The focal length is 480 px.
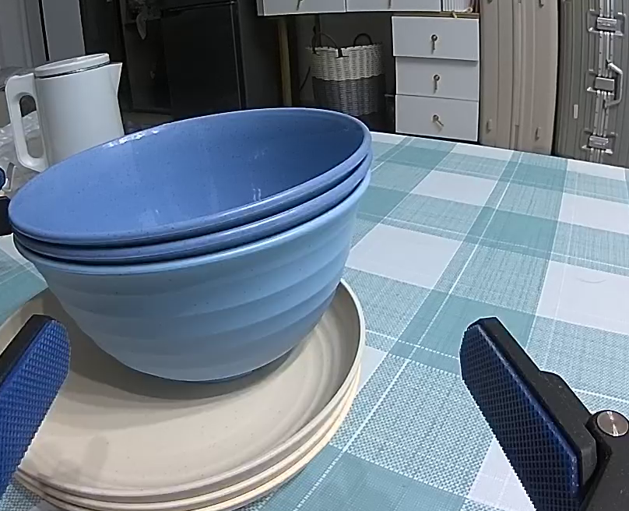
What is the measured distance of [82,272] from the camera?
0.523 ft

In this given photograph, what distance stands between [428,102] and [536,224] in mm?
1698

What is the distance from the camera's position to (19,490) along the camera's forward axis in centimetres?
19.1

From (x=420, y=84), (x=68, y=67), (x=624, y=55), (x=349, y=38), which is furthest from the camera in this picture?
(x=349, y=38)

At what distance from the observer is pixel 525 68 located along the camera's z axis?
5.434 ft

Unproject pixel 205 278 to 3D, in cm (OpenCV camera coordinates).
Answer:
(-3.8, 0.9, 16.7)

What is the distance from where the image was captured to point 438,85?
191.6 cm

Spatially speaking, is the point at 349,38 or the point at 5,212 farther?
the point at 349,38

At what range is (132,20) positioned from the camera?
8.749ft

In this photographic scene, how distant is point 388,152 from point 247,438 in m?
0.500

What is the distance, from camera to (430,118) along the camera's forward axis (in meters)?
2.020

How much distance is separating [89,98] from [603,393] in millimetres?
788

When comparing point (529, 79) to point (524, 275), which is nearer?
point (524, 275)

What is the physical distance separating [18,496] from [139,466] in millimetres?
71

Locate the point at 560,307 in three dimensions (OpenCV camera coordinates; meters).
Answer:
(0.183, 0.044, 0.321)

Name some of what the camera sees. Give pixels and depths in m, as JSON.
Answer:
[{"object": "table", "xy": [594, 273], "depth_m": 0.353}]

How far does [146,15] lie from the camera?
2602mm

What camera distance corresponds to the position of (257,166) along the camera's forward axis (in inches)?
12.29
